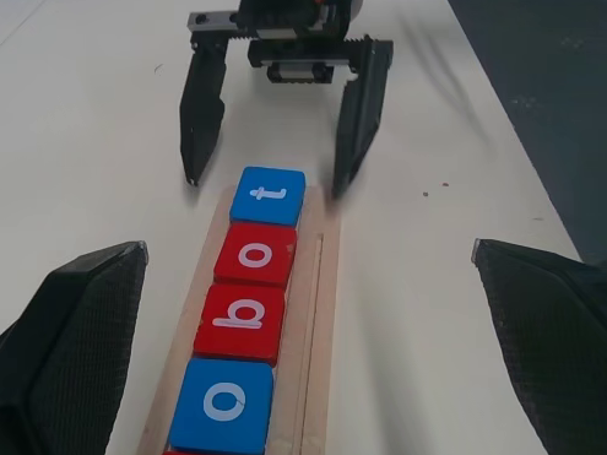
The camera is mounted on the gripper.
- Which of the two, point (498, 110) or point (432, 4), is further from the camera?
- Point (432, 4).
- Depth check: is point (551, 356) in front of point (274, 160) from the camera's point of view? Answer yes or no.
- Yes.
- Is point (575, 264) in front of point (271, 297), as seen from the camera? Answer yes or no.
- Yes.
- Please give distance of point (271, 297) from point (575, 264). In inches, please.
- 4.8 inches.
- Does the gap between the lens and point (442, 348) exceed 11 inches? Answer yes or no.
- No.
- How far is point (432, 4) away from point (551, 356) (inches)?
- 14.9 inches.
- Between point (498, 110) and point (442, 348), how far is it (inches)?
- 6.5 inches.
